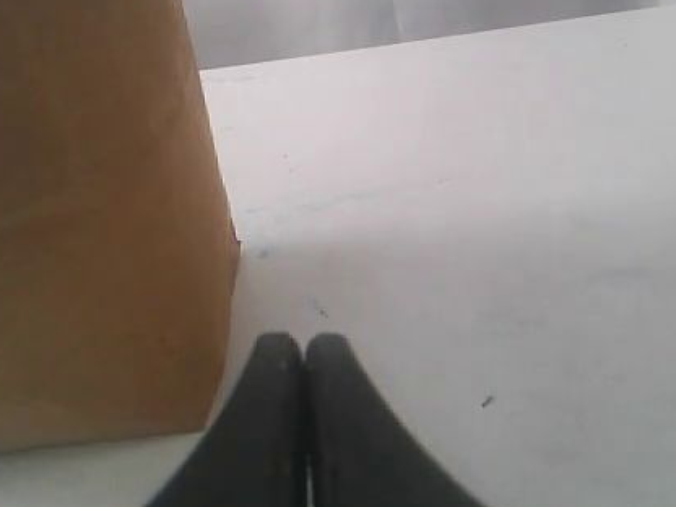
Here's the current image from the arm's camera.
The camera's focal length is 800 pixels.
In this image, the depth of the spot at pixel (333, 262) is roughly 46.3 cm.
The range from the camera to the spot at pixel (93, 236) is 31.0 cm.
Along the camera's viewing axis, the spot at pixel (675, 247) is 42.6 cm out.
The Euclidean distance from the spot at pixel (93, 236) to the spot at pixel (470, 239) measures 22.7 cm.
